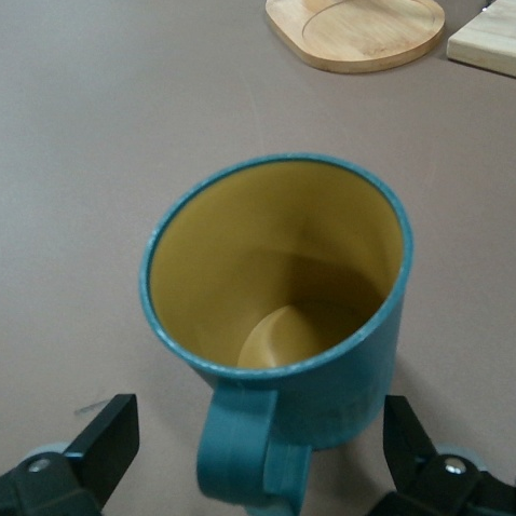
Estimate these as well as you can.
Ignoring sideways offset, the cutting board near 338,35 is ahead of the fingertips along the approach axis by 9.5 inches.
Measured against the claw, the cutting board near 338,35 lies right.
The TCP must translate sideways to align with the cup, by 0.2 inches right.
Pointing the TCP at the cup means moving it in the image up.
Depth-wise, along the approach, the cup lies in front of the fingers by 1.5 inches.
